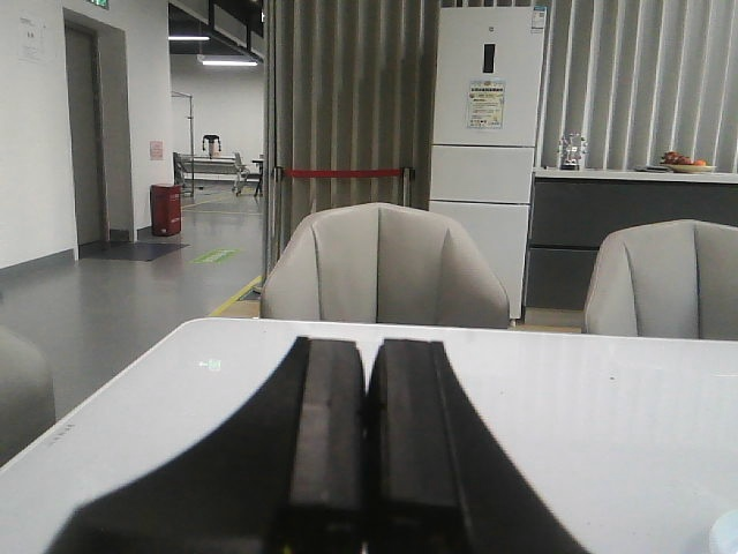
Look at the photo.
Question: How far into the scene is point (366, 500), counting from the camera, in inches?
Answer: 2.9 in

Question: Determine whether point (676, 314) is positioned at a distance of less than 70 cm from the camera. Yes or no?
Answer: no

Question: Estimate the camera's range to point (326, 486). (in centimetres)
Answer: 7.4 cm

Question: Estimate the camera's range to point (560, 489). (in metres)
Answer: 0.486 m

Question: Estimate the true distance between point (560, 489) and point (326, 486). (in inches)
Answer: 18.8 in

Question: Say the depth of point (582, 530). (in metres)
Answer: 0.434 m

